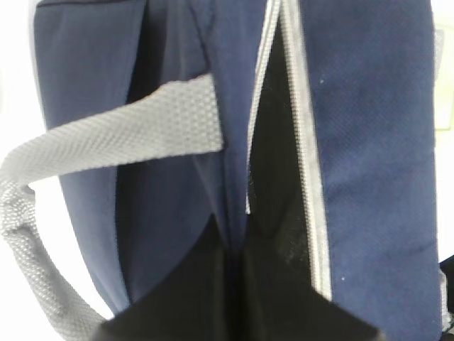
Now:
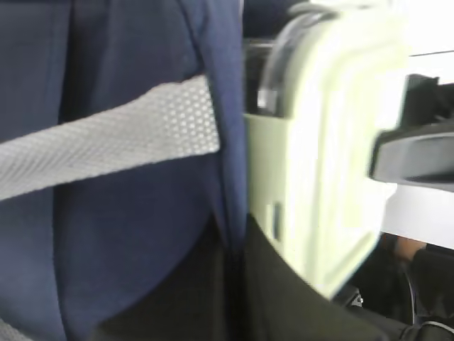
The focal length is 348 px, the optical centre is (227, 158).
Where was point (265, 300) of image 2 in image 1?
on the gripper
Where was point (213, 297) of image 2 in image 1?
on the gripper
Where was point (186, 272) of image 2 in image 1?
on the gripper
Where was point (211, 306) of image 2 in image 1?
on the gripper
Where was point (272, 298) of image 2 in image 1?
on the gripper
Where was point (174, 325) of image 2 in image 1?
on the gripper
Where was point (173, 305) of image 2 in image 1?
on the gripper
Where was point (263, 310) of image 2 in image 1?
on the gripper
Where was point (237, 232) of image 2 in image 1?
on the gripper
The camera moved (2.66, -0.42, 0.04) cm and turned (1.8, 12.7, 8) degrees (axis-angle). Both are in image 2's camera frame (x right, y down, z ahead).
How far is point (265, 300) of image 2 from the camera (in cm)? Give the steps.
Match in image 1: it moves with the camera, so can't triangulate
Depth ≈ 6.8 cm
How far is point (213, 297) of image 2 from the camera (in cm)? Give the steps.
Match in image 1: it moves with the camera, so can't triangulate
Depth ≈ 6.9 cm
